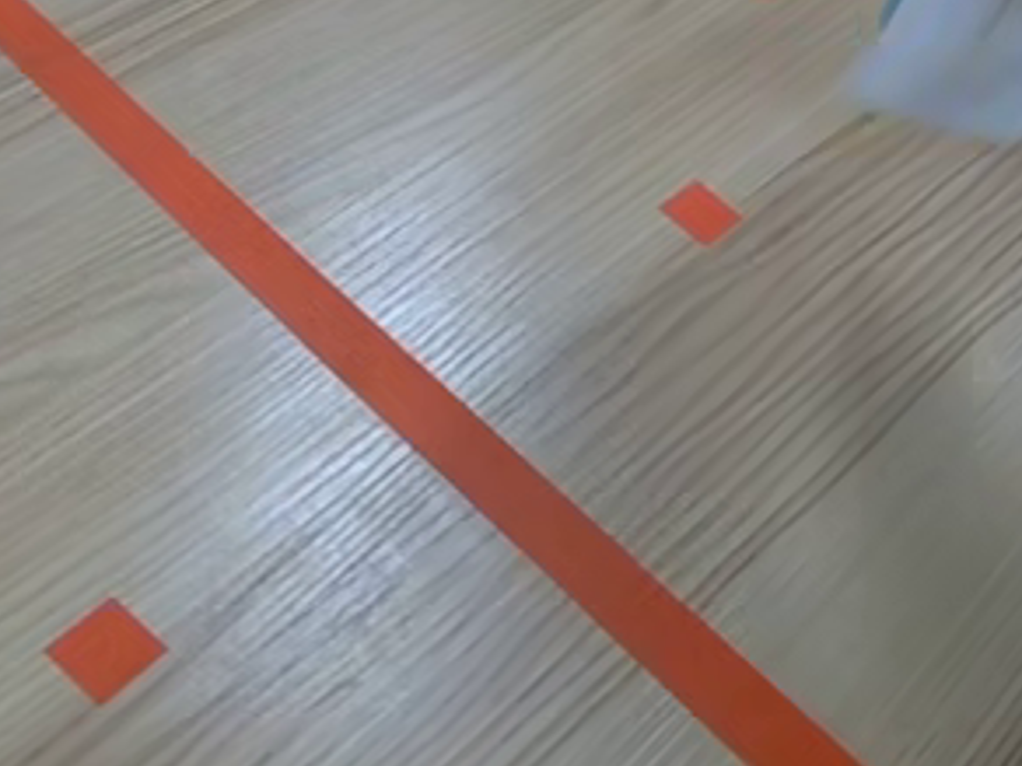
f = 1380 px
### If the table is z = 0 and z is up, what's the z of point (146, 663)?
Measured up from the table, point (146, 663) is at 0 millimeters.

